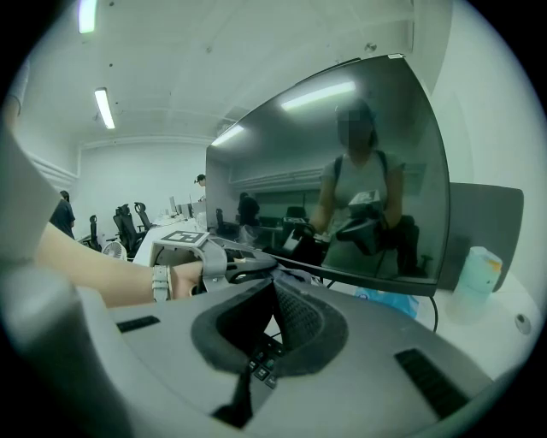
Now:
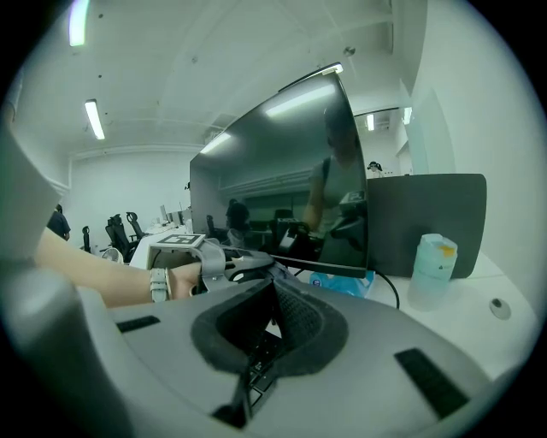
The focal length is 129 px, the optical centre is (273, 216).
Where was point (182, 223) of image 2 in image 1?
[191, 216]
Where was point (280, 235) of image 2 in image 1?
moved
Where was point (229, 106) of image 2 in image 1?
[243, 98]
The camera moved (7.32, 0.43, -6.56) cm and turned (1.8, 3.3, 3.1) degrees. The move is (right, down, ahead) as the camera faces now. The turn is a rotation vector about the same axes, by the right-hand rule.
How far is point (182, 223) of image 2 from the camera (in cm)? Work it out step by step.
Match in image 1: (191, 216)
Lens distortion: too large to triangulate
Depth by eye ≈ 160.9 cm
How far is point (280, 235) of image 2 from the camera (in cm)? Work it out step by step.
Match in image 1: it moved, so can't triangulate
Depth by eye ≈ 24.6 cm
